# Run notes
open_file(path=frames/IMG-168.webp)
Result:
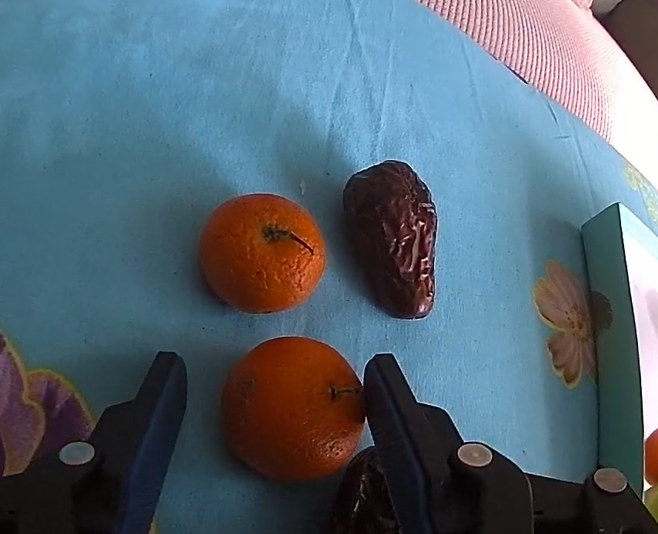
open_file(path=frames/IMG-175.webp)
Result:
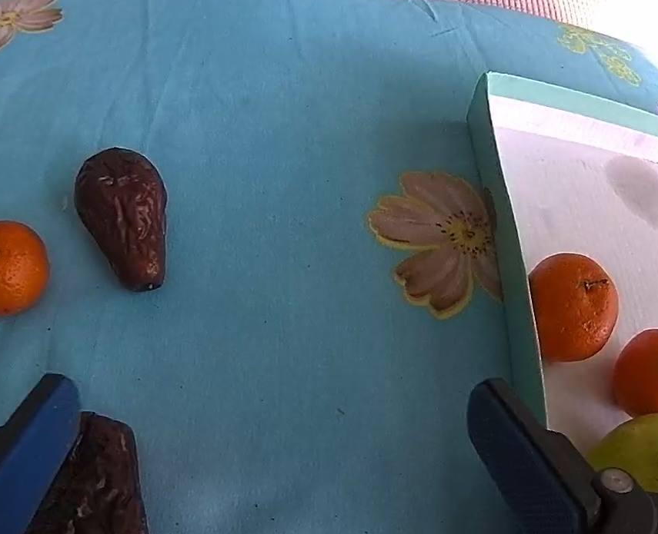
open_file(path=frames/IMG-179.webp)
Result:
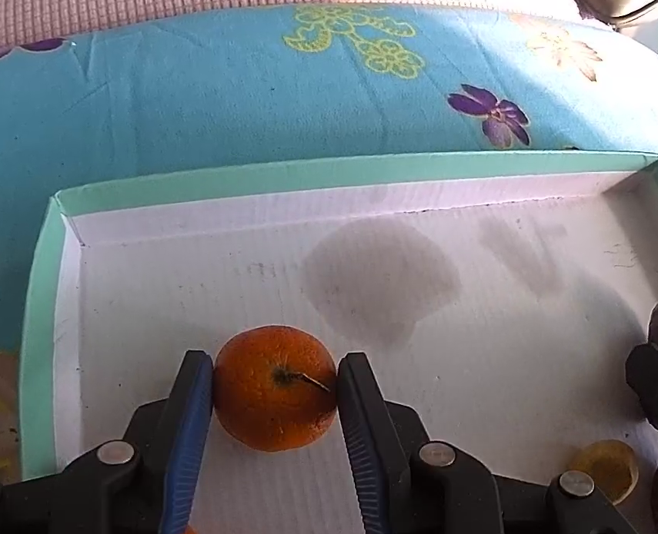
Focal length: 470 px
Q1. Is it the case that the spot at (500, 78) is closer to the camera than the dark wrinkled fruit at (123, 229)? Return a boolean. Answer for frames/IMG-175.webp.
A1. False

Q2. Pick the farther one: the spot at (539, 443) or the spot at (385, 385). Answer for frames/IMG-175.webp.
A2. From the camera's viewpoint, the farther of the spot at (539, 443) and the spot at (385, 385) is the spot at (385, 385).

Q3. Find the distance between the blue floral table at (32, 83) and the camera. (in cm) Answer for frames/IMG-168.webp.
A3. Measured from the camera, the blue floral table at (32, 83) is 12.8 cm away.

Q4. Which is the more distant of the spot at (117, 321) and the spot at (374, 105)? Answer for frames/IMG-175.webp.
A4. Between the spot at (117, 321) and the spot at (374, 105), the greater distance from the camera belongs to the spot at (374, 105).

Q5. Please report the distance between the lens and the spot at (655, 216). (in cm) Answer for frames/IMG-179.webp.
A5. The camera depth at the spot at (655, 216) is 22.0 cm.

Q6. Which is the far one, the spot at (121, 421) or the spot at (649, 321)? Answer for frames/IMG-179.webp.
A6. Of the spot at (121, 421) and the spot at (649, 321), the more remote from the camera is the spot at (649, 321).

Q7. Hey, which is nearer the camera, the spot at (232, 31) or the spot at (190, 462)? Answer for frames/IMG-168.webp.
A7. Between the spot at (232, 31) and the spot at (190, 462), the one that comes first in depth is the spot at (190, 462).

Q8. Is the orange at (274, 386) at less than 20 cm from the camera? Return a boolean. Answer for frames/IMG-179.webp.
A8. True

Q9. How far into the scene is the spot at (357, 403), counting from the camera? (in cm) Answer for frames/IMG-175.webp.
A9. The depth of the spot at (357, 403) is 15.0 cm.

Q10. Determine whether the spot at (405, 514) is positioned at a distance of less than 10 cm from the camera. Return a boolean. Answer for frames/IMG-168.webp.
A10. True

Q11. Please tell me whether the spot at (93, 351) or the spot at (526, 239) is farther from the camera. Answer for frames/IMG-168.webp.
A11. Comparing the spot at (526, 239) and the spot at (93, 351), the more distant object is the spot at (526, 239).

